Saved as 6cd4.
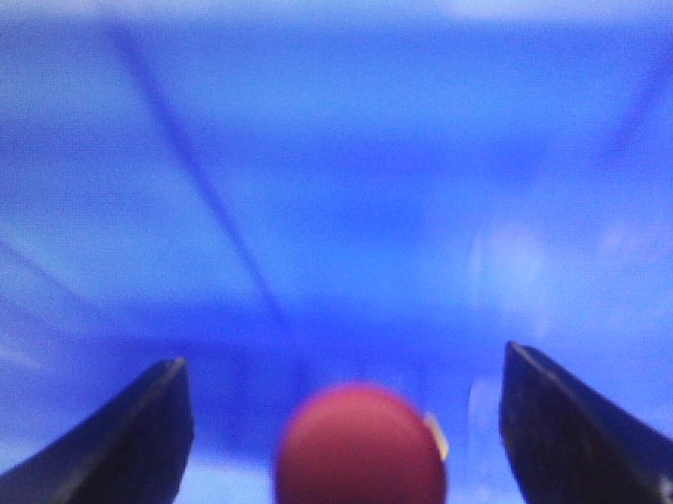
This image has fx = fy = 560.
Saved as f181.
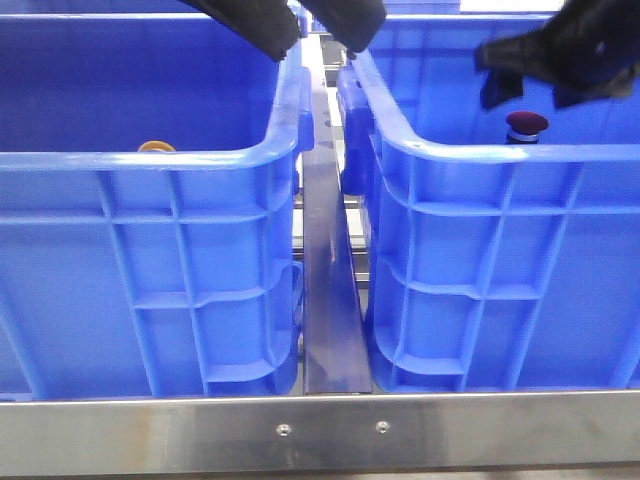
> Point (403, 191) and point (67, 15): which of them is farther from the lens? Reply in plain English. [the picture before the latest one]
It would be point (403, 191).
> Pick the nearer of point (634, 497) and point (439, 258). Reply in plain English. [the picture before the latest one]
Point (634, 497) is the nearer one.
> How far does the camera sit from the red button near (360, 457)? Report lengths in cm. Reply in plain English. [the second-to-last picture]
About 12.7 centimetres from the camera.
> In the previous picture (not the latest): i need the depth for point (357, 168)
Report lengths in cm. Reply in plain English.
Its depth is about 13.2 centimetres.
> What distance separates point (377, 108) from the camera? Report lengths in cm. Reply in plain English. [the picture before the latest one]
Close to 11.9 centimetres.
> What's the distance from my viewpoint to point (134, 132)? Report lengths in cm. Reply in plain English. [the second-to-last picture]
Somewhere near 13.1 centimetres.
